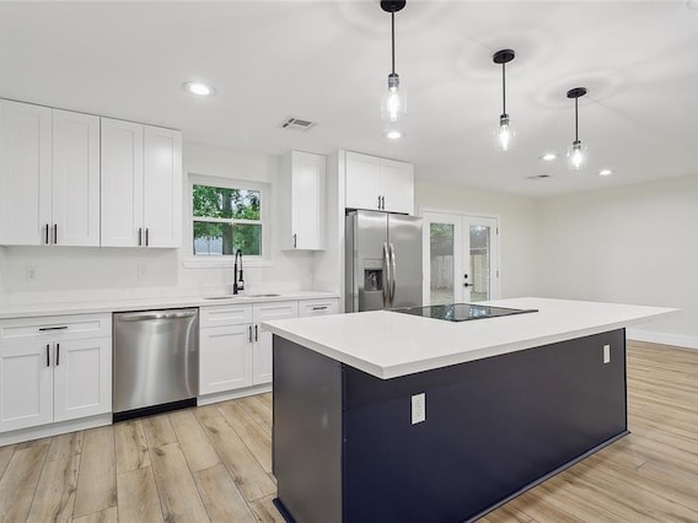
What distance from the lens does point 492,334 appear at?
5.38ft

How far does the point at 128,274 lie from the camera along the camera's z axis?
11.5 ft

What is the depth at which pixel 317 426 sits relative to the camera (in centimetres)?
162

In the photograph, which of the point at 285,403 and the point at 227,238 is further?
the point at 227,238

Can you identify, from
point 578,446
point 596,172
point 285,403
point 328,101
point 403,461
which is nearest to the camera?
point 403,461

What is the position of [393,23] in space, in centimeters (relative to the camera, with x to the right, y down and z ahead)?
(22, -117, 188)

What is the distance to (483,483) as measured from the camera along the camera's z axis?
6.11ft

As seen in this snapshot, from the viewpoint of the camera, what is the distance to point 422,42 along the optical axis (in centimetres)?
206

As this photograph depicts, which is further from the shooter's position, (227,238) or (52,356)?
(227,238)

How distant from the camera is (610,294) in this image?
5990 mm

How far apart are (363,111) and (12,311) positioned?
285 centimetres

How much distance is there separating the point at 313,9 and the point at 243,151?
8.21 feet

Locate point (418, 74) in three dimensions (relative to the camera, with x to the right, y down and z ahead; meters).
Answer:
(0.44, -1.19, 2.41)

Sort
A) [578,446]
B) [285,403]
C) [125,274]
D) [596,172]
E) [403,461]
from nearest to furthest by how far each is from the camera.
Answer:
[403,461] → [285,403] → [578,446] → [125,274] → [596,172]

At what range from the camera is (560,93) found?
2663 millimetres

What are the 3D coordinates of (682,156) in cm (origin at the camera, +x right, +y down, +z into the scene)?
(382, -120, 426)

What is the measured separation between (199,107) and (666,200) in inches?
245

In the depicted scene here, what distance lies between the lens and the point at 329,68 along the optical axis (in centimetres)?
237

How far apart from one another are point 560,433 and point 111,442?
294cm

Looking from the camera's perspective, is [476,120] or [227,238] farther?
[227,238]

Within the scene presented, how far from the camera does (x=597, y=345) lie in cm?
250

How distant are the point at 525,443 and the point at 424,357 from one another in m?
1.24

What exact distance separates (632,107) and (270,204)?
11.3 feet
